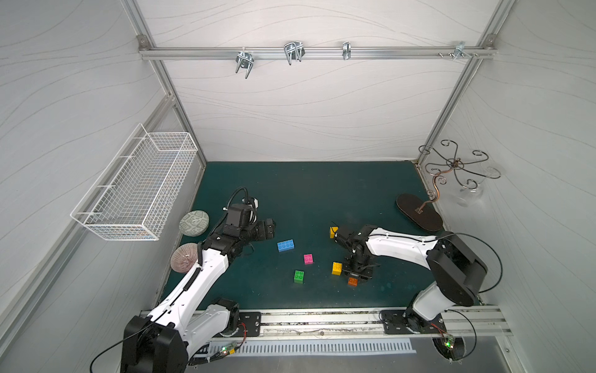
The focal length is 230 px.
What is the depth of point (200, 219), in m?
0.988
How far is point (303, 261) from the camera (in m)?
0.879
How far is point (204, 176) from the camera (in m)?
1.182
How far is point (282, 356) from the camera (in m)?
0.697
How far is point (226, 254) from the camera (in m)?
0.550
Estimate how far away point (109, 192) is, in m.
0.618
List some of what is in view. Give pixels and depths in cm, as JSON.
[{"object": "blue long lego brick", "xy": [283, 246], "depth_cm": 91.6}, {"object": "green lego brick", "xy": [299, 275], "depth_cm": 81.8}, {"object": "aluminium base rail", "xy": [467, 322], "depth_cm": 68.8}, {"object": "white wire basket", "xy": [131, 197], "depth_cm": 69.3}, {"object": "white slotted cable duct", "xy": [213, 348], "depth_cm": 71.0}, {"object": "metal scroll cup stand", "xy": [441, 169], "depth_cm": 81.4}]
